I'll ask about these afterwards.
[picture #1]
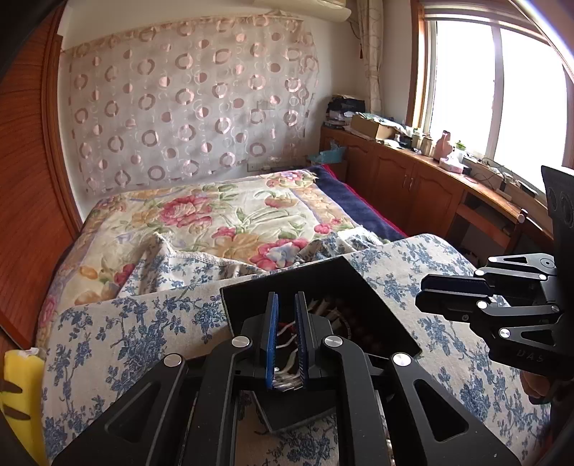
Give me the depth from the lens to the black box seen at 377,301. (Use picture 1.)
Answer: ~7.1 in
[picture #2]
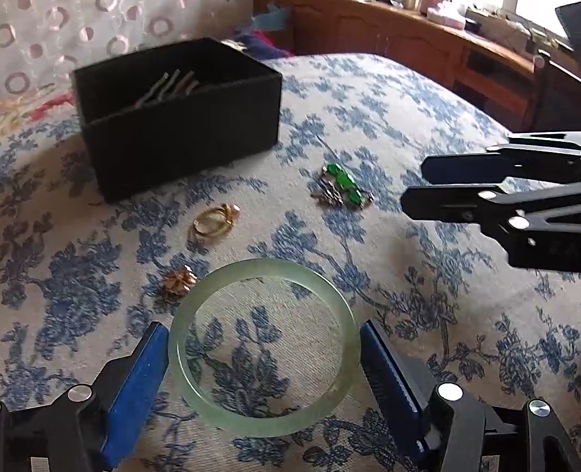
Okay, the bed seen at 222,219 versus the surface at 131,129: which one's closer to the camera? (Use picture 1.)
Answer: The bed seen at 222,219
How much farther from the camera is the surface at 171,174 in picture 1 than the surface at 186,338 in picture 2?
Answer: 61.3 in
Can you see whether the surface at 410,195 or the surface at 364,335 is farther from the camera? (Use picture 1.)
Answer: The surface at 410,195
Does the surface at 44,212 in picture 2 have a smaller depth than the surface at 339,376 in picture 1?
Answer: No
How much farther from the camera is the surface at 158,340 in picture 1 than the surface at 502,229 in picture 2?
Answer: 2.8 in
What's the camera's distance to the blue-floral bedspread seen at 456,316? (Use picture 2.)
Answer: ~6.0 in
